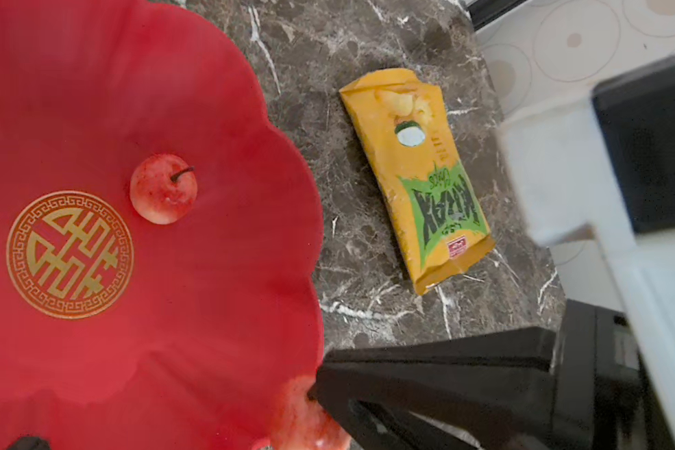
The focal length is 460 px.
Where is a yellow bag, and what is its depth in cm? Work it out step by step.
Location: (398, 109)
Edge pixels: (381, 70), (459, 273)
Size in the image = √((459 - 381)² + (273 - 70)²) = 217 px
Actual size ≈ 19.1 cm
Depth = focal length · actual size / size in the image = 460 · 19.1 / 217 = 40.5 cm
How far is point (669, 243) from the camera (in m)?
0.096
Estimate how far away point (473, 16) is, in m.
0.709
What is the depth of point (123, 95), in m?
0.257
